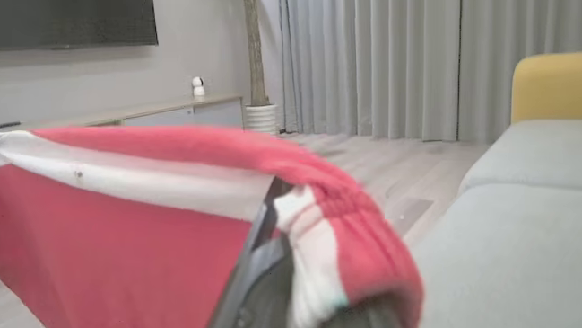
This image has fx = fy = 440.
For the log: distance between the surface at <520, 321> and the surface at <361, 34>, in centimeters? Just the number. 334.0
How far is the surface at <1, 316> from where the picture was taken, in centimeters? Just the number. 146.1
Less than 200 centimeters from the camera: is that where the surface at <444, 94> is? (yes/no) no
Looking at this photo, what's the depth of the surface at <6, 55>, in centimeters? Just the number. 215.5
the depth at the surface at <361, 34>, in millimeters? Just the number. 3699
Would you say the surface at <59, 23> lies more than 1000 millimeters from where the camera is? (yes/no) yes
